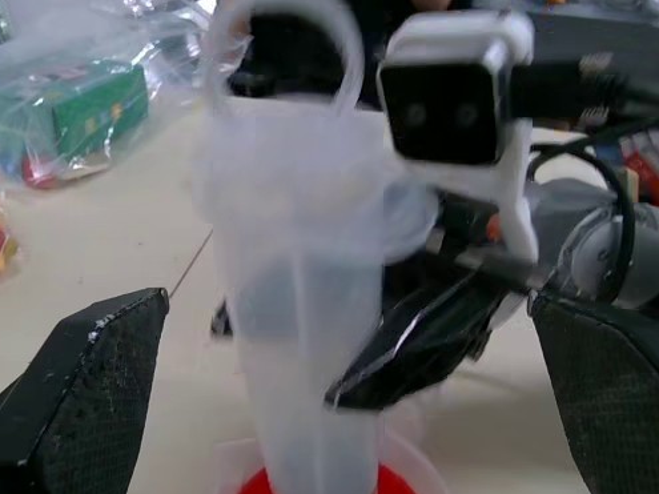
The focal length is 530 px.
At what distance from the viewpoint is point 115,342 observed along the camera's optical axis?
0.076 m

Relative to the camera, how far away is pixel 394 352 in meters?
0.123

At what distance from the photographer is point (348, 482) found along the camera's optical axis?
0.169 metres

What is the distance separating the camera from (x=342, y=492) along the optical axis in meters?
0.172

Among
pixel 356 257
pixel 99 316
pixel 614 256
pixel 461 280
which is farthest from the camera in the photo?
pixel 614 256

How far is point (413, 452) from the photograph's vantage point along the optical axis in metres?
0.210

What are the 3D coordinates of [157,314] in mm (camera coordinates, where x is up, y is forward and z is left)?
(-12, 93, 31)

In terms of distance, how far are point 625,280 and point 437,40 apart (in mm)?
160

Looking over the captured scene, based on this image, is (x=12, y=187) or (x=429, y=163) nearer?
(x=429, y=163)

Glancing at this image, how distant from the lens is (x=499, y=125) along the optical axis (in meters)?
0.168

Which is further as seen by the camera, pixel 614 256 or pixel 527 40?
pixel 614 256

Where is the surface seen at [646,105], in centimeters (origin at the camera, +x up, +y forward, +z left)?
(4.0, 15.5, -9.0)

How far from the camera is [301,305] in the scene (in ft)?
0.393

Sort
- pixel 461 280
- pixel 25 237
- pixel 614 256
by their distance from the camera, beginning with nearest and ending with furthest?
pixel 461 280, pixel 614 256, pixel 25 237

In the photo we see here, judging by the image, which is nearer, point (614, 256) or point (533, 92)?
point (533, 92)

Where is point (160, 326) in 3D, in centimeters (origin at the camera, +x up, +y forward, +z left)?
(-1.5, 9.5, 3.1)

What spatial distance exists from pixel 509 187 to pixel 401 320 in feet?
0.256

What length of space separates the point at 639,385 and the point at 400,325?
0.213 ft

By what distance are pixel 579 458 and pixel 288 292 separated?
0.065m

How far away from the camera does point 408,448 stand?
212mm

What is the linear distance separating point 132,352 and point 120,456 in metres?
0.016

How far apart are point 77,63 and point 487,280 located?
0.588 metres

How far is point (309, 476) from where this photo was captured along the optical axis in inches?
6.43
